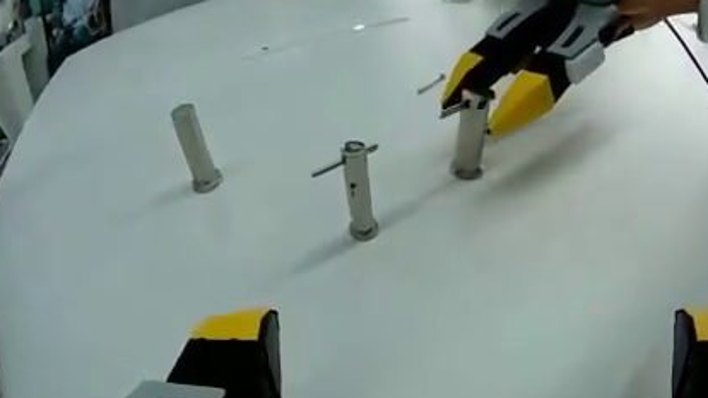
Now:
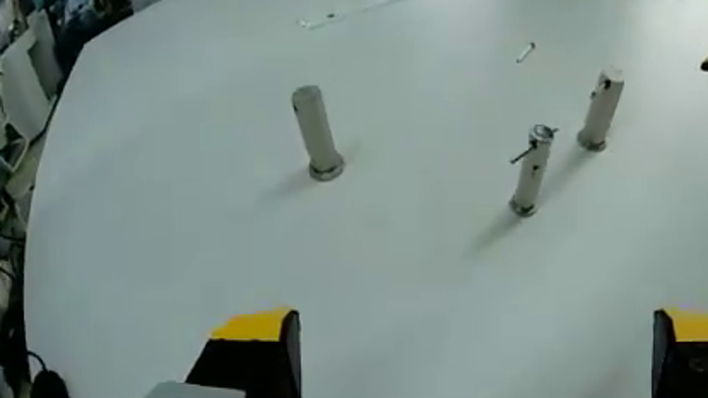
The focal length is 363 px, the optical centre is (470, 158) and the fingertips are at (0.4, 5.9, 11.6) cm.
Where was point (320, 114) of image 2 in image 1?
[195, 131]
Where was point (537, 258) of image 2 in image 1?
[361, 282]
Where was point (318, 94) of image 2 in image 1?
[193, 113]
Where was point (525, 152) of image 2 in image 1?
[333, 167]
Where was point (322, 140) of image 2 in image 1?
[199, 156]
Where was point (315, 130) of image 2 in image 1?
[192, 146]
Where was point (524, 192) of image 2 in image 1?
[356, 214]
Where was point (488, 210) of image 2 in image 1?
[328, 231]
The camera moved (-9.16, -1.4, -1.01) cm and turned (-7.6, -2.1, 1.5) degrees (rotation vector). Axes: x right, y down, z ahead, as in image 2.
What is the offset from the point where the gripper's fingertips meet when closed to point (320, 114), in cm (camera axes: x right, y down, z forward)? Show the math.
Same point in image 1: (195, 131)
Lens distortion: too large to triangulate
Depth ≈ 21.1 cm
Right of the camera ≈ -9.4 cm
Down from the camera ≈ -2.8 cm
Offset = (right, down, depth) - fingertips = (-9.4, -2.8, 21.1) - (0.4, 5.9, 11.6) = (-9.8, -8.7, 9.5) cm
Between the fingers? no
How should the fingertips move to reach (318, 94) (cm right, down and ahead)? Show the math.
Same point in image 1: (193, 113)
Lens distortion: too large to triangulate
Depth ≈ 20.5 cm
Right of the camera ≈ -9.3 cm
Down from the camera ≈ -3.9 cm
Offset = (right, down, depth) - fingertips = (-9.3, -3.9, 20.5) - (0.4, 5.9, 11.6) = (-9.7, -9.8, 8.9) cm
Between the fingers? no
